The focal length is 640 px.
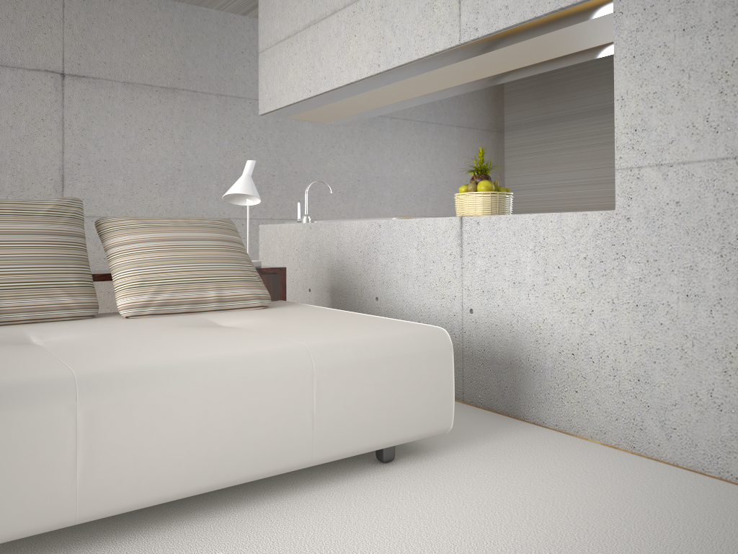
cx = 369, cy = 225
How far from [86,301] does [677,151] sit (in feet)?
8.80

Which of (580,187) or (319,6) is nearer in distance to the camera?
(319,6)

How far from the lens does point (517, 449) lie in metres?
2.71

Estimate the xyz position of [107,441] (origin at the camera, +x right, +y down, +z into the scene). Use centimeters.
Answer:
(-76, 62, 184)

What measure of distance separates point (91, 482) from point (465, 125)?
703 centimetres

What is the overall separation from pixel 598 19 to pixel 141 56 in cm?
425

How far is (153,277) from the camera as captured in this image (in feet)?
10.3

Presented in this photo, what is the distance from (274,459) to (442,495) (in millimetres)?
598

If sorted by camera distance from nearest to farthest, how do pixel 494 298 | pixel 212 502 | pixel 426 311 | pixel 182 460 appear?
pixel 182 460 < pixel 212 502 < pixel 494 298 < pixel 426 311

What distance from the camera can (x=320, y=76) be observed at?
15.5 ft

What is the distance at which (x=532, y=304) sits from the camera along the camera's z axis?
309cm

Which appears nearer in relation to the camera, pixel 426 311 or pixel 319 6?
pixel 426 311

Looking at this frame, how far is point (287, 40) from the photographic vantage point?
16.8 feet

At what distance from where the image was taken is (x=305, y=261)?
4.88 m

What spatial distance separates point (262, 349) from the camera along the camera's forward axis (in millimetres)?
2206

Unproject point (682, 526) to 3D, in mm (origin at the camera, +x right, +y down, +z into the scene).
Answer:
(975, 932, 1980)

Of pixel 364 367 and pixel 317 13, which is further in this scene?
pixel 317 13

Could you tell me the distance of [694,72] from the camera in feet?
8.07

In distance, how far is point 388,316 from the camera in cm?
403

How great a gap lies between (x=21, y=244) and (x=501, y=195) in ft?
8.37

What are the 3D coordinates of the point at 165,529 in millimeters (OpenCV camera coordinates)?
(-630, 939, 1972)

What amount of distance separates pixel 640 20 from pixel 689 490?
1.83 meters

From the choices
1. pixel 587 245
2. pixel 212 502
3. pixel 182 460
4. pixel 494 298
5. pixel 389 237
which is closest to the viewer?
pixel 182 460
